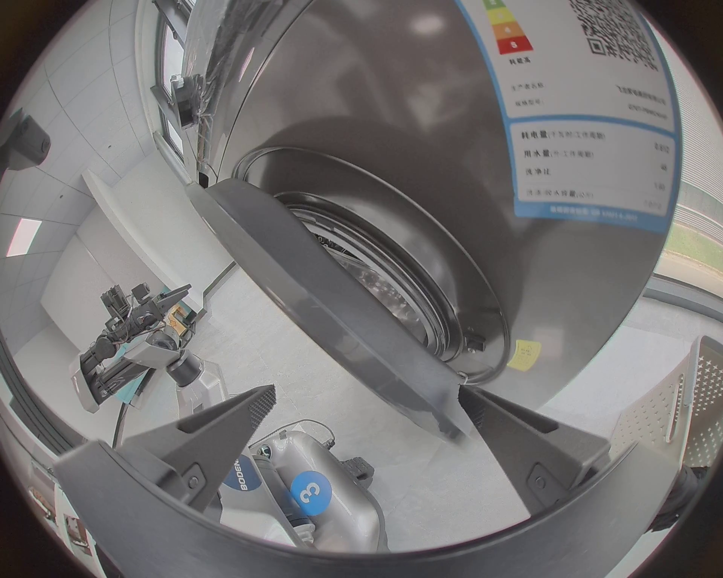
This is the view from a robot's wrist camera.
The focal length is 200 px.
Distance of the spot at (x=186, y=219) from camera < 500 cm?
Yes.
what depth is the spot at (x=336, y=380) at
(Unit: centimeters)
76 cm.
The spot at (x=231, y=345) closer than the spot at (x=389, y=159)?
No.
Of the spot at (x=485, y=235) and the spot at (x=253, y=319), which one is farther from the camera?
The spot at (x=253, y=319).
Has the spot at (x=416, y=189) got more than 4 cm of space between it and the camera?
Yes.
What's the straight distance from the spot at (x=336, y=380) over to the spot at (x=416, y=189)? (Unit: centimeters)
80 cm.
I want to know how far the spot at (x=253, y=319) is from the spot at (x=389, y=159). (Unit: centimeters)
170 cm.
